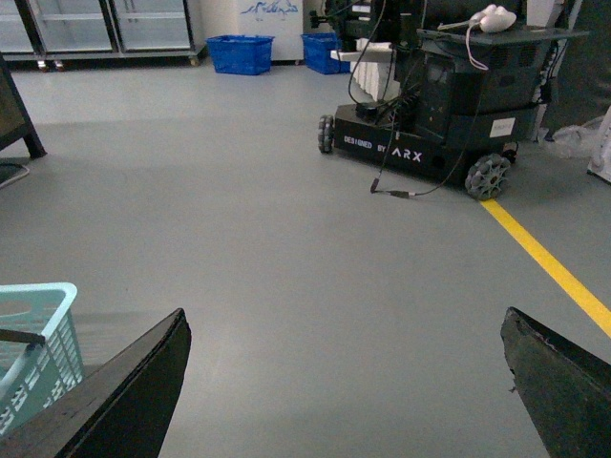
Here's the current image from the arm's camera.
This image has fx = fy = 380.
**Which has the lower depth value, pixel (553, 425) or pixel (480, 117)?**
Pixel (553, 425)

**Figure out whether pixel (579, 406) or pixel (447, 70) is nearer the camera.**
Pixel (579, 406)

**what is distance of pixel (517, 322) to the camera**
~0.094 m

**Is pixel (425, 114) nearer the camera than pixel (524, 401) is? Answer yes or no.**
No

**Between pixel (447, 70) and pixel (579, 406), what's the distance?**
~1.271 m

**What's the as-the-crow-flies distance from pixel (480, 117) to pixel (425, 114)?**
~0.200 m

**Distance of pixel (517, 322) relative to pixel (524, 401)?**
~0.018 m

